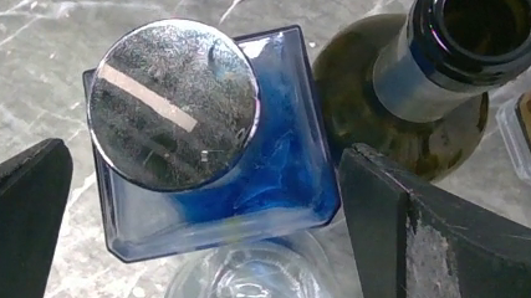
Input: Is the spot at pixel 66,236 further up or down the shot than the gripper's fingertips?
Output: The spot at pixel 66,236 is further down in the shot.
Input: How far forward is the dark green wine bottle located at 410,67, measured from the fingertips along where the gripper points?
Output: About 0.9 cm, forward only.
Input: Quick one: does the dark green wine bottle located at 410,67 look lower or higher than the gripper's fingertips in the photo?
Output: The dark green wine bottle located at 410,67 is higher in the photo.
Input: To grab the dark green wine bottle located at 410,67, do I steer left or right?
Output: The answer is right.
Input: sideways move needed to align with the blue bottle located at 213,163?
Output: Roughly 0.4 cm right.
